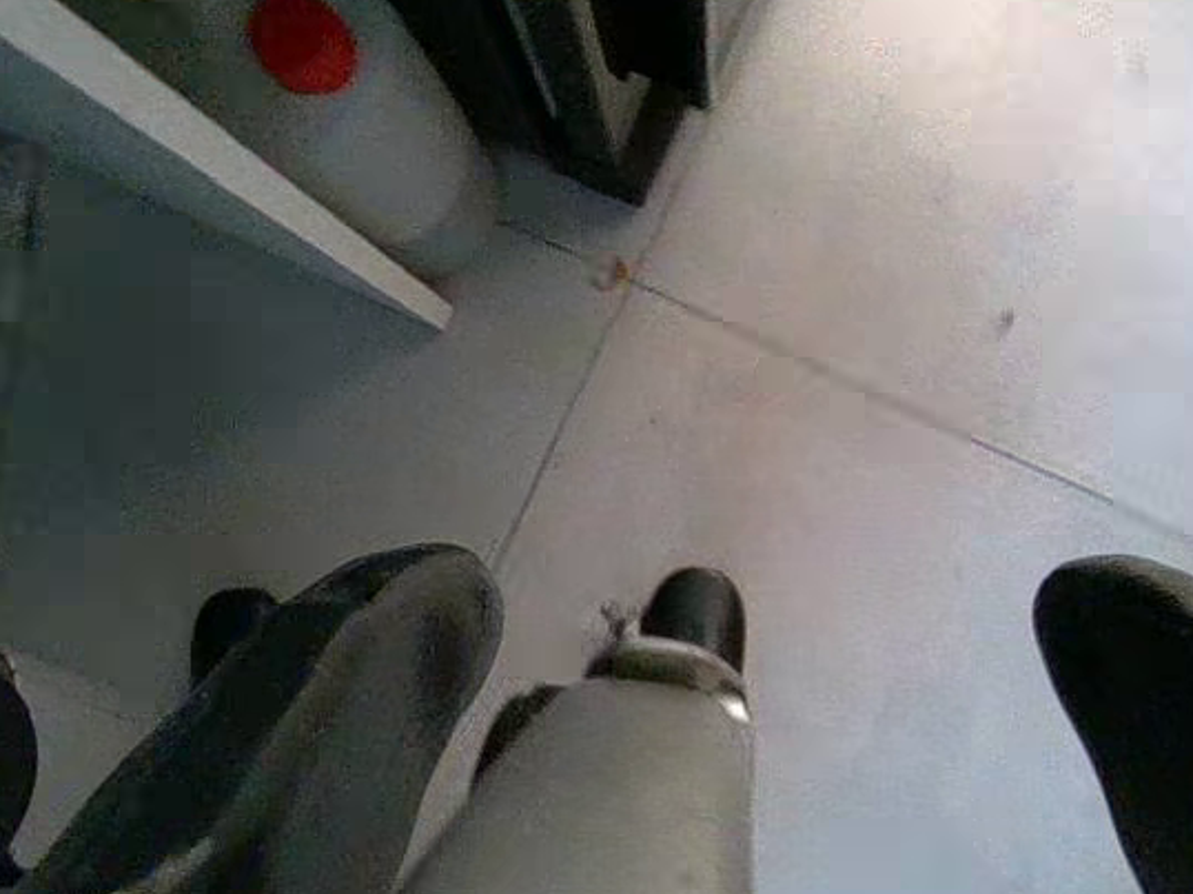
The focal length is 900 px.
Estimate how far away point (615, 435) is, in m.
0.623
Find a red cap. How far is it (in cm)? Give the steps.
Location: (302, 41)
Opposite edges: (263, 63), (344, 22)
Size in the image = √((344 − 263)² + (63 − 22)²) = 91 px
Real size ≈ 3.9 cm
Depth = focal length × real size ÷ size in the image = 900 × 3.9 ÷ 91 = 38.6 cm
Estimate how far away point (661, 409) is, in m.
0.622
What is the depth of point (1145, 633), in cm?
8.4
